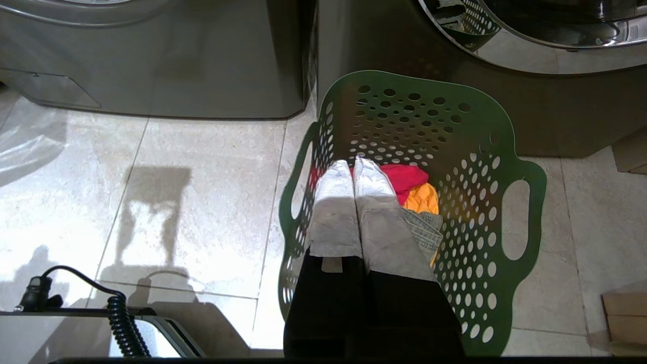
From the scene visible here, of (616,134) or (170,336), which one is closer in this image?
(170,336)

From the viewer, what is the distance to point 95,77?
0.647 m

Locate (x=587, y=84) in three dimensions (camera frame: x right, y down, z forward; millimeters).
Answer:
(410, -156, 510)

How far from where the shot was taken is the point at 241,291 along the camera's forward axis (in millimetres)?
664

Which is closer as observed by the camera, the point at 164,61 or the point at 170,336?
the point at 170,336

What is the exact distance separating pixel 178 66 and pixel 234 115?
0.179m

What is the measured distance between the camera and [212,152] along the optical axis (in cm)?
76.9

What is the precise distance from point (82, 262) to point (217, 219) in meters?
0.286

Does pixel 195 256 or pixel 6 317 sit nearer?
pixel 6 317

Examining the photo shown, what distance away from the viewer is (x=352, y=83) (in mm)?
475

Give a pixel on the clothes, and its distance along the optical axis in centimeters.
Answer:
(417, 191), 63.2 centimeters

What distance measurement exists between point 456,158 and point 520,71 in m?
0.164

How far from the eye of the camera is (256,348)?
0.625 metres

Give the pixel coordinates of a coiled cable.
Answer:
(118, 318)

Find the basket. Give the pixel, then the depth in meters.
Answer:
(470, 151), 0.530 meters

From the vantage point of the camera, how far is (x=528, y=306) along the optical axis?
66.3cm

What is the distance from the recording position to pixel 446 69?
51.1 cm

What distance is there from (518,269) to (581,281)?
1.522 ft

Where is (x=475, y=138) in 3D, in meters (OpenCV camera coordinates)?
(0.232, -0.070, 0.507)

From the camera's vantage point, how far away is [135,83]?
2.164 ft
